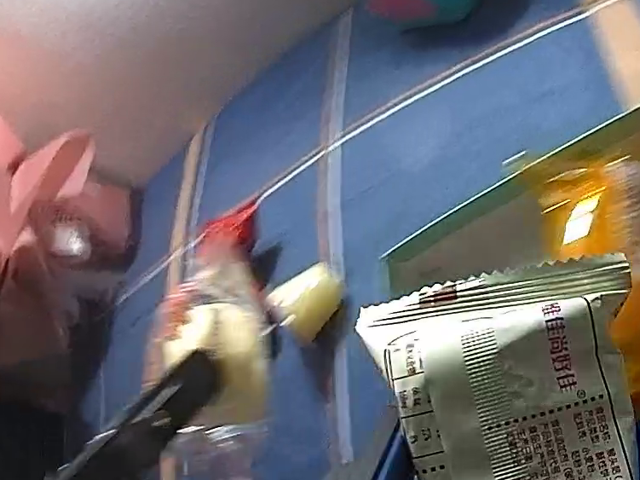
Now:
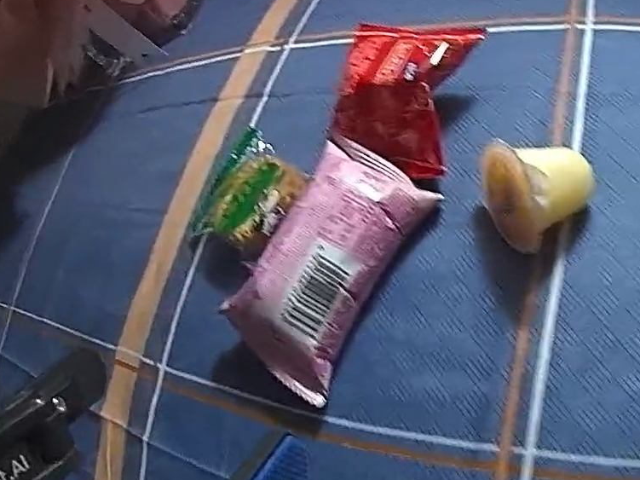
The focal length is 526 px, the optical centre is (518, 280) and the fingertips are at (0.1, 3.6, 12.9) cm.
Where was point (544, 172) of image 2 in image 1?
[282, 303]
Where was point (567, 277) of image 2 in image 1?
[347, 357]
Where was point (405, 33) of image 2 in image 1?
[222, 222]
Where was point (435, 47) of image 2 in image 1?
[235, 228]
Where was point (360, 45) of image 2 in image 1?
[203, 244]
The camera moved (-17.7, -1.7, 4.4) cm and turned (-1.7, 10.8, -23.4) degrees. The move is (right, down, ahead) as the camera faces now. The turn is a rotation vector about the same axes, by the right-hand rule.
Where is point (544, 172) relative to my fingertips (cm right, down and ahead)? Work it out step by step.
Same point in image 1: (282, 303)
Lens distortion: large, but it has little effect on this depth
Corrected for the turn = (282, 303) rotated by (1.7, -10.8, 23.4) degrees = (168, 161)
Shift in x = 168 − 544 = -376 px
Pixels from centre = 168 − 518 = -350 px
Depth = (focal length × move right − pixels from centre × move ahead) ÷ shift = (526 × (-17.7) − (-350) × 4.4) ÷ (-376) = (-9310.2 − (-1540)) ÷ (-376) = -7770.2 ÷ (-376) = 20.7 cm
Right of the camera = (x − centre x) × depth ÷ focal length = (544 − 518) × 20.7 ÷ 526 = 1.0 cm
Down from the camera = (y − centre y) × depth ÷ focal length = (172 − 280) × 20.7 ÷ 526 = -4.3 cm
Offset = (right, down, depth) − fingertips = (1.0, -4.3, 20.7) − (0.1, 3.6, 12.9) = (0.9, -7.9, 7.8) cm
Is that point where the fingertips would close? no
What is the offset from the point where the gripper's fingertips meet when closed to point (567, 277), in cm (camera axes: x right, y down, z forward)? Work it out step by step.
Same point in image 1: (347, 357)
Lens distortion: small
Corrected for the turn = (347, 357) rotated by (1.7, -10.8, 23.4) degrees = (216, 246)
Shift in x = 216 − 567 = -351 px
Pixels from centre = 216 − 518 = -302 px
Depth = (focal length × move right − pixels from centre × move ahead) ÷ shift = (526 × (-17.7) − (-302) × 4.4) ÷ (-351) = (-9310.2 − (-1328.8)) ÷ (-351) = -7981.4 ÷ (-351) = 22.7 cm
Right of the camera = (x − centre x) × depth ÷ focal length = (567 − 518) × 22.7 ÷ 526 = 2.1 cm
Down from the camera = (y − centre y) × depth ÷ focal length = (277 − 280) × 22.7 ÷ 526 = -0.1 cm
Offset = (right, down, depth) − fingertips = (2.1, -0.1, 22.7) − (0.1, 3.6, 12.9) = (2.0, -3.7, 9.8) cm
Is that point where the fingertips would close? no
